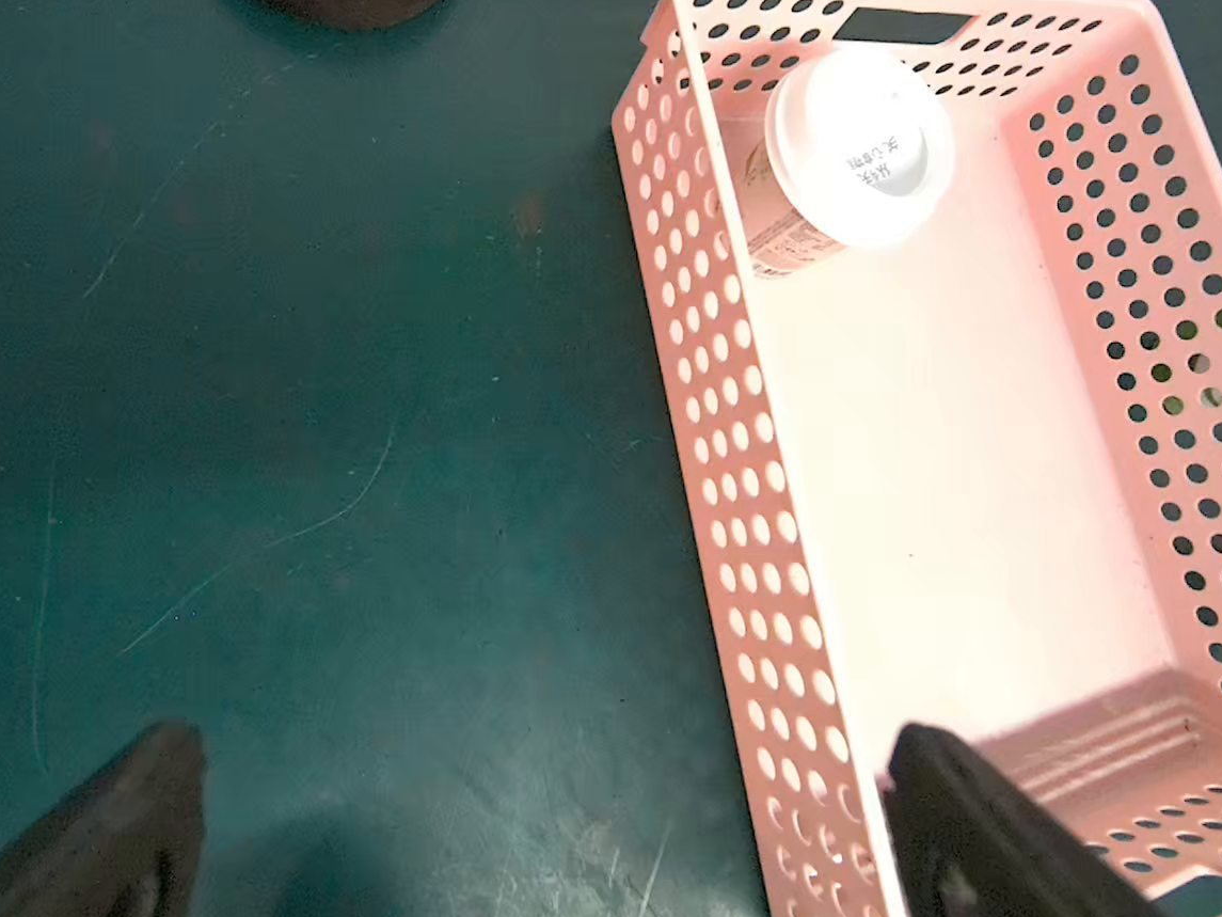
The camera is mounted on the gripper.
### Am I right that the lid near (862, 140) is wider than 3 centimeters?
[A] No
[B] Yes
B

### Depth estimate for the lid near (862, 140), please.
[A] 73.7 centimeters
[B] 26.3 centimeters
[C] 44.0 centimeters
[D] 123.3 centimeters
B

